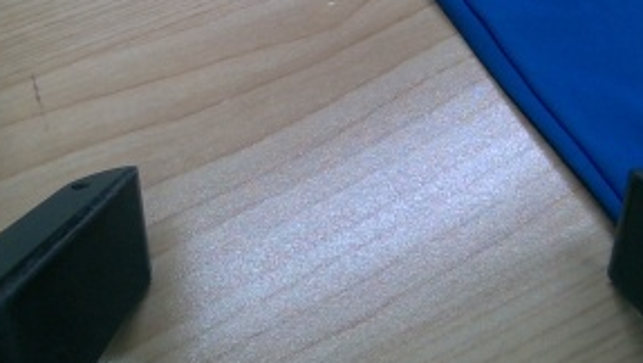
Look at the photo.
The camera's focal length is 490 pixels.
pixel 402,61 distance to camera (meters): 0.120
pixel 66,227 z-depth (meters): 0.067
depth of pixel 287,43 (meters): 0.124
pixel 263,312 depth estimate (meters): 0.097
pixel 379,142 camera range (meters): 0.111
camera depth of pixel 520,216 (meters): 0.103
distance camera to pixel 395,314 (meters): 0.096
